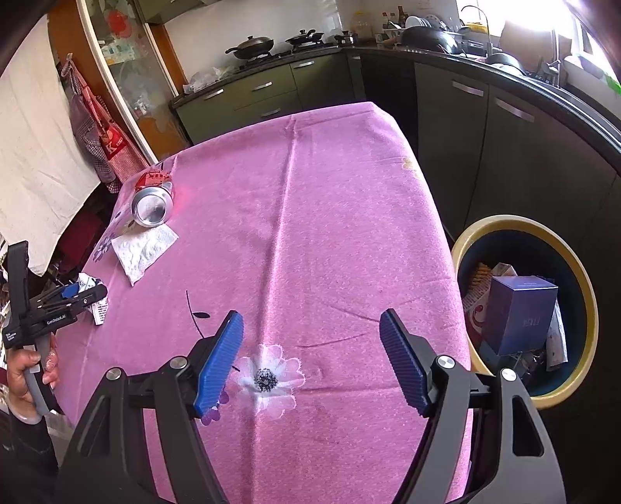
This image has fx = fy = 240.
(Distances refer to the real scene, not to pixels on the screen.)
The direct distance between the spot at pixel (355, 363) and the spot at pixel (455, 332) works out to 70 millimeters.
The direct distance between the spot at pixel (377, 186) and the spot at pixel (196, 268) works out to 205 millimeters.
The direct distance between the spot at pixel (130, 211) and the spot at pixel (197, 389) works out to 481 millimeters.
When the spot at pixel (197, 389) and the spot at pixel (196, 268) are compared by distance to the camera, the closer is the spot at pixel (197, 389).
The range from the camera to the spot at pixel (355, 363) is 138 millimeters.
The spot at pixel (455, 332) appears at a camera distance of 131 millimeters.
Seen from the camera, of the spot at pixel (377, 186) and the spot at pixel (130, 211) the further one is the spot at pixel (130, 211).
The spot at pixel (498, 198) is at a depth of 523 millimeters.
